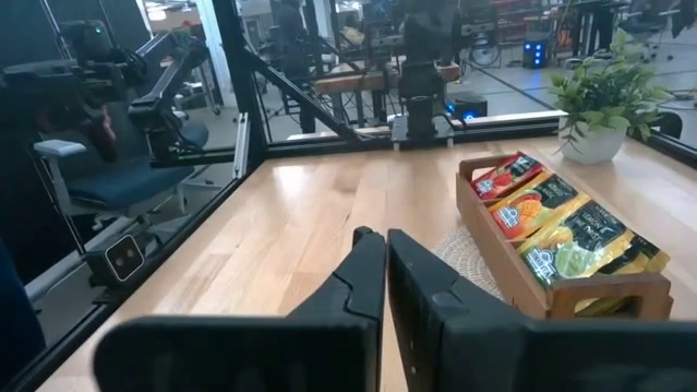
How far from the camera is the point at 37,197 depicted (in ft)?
6.73

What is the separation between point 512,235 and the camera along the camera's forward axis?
0.32 m

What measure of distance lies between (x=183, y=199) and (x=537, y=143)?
2774 mm

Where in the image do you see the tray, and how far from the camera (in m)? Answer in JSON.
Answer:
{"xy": [566, 284], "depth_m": 0.227}

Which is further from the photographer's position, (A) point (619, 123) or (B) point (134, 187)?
(B) point (134, 187)

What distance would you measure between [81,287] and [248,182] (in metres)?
1.90

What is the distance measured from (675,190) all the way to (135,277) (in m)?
0.68

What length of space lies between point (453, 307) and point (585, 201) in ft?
0.91

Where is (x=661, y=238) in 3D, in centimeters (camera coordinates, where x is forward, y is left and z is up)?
(36.3, -32.4, -4.4)

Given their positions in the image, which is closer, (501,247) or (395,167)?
(501,247)

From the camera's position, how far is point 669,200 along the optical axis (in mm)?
425

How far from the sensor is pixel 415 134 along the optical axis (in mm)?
732

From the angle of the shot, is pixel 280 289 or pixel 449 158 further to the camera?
pixel 449 158

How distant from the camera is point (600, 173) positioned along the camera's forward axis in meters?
0.52

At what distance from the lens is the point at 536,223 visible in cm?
31.2

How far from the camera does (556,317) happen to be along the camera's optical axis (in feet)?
0.75

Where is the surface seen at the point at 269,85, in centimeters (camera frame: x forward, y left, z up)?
(76.0, 16.9, 23.8)

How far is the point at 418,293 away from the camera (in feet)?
0.23
